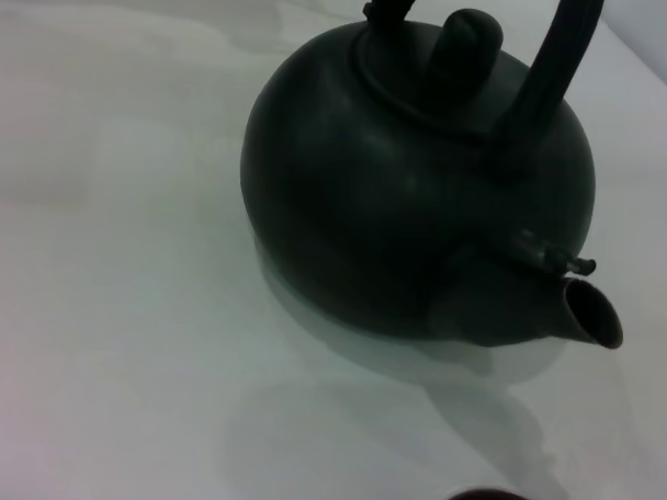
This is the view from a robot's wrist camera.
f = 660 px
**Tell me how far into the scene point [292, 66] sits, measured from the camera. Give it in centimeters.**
22.2

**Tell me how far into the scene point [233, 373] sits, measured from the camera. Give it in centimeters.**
22.0

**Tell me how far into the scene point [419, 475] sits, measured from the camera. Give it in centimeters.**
21.0

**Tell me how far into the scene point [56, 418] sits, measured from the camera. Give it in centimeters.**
19.6

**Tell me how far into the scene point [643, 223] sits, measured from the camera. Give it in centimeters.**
34.1

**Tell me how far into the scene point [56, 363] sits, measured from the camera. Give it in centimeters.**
20.8

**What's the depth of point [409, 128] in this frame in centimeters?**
19.3

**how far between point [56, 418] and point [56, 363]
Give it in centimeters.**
1.9

